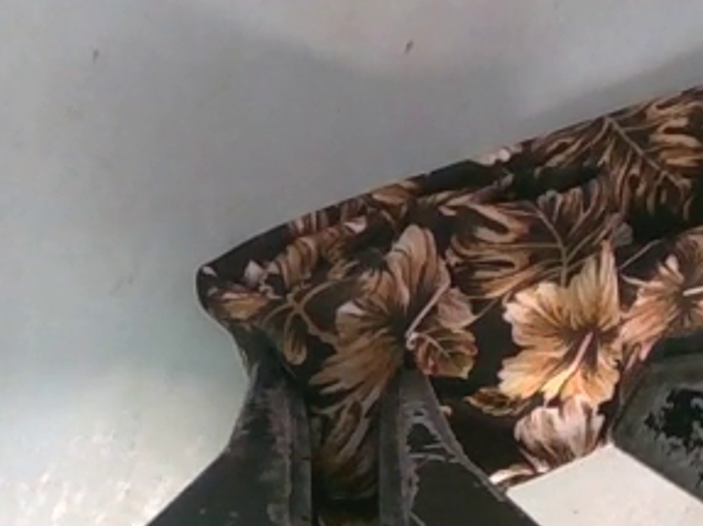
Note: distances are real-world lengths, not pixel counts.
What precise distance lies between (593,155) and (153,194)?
0.224 feet

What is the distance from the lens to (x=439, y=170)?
0.158m

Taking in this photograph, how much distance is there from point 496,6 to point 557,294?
0.044 metres

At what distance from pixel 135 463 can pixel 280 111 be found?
55 mm

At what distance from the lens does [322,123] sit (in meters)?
0.150

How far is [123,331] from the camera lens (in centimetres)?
14.8

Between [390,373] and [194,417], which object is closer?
[390,373]

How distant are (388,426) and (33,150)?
0.059 m

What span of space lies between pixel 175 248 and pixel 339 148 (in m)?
0.027

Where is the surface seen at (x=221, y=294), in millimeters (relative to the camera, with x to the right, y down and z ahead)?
(-18, 4, 143)

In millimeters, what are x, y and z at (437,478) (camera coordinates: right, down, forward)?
(8, 20, 98)

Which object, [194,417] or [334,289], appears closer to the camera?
[334,289]

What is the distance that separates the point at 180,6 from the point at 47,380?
0.054 m

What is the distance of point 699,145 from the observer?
0.560 ft

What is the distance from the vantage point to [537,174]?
16.1 centimetres

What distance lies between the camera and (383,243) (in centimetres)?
14.6

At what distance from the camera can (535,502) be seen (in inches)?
7.43

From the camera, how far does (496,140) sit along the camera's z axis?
162mm

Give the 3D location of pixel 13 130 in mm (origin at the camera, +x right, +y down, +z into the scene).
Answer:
(-43, -17, 134)

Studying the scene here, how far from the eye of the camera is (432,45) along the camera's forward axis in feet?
0.503
